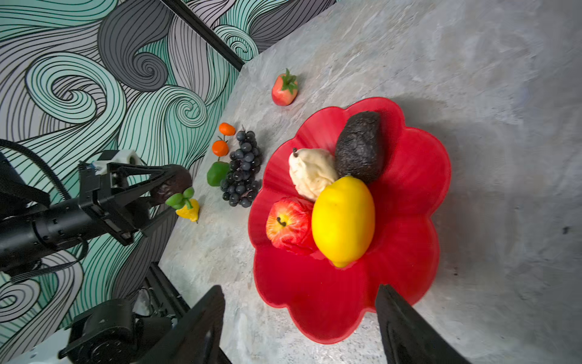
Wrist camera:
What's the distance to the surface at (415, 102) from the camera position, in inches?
10.5 in from the camera.

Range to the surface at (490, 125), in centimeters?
Its depth is about 20.3 cm.

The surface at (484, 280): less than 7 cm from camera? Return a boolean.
false

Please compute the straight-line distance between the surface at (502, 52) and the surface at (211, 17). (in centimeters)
78.1 cm

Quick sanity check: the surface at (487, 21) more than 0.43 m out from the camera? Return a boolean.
false

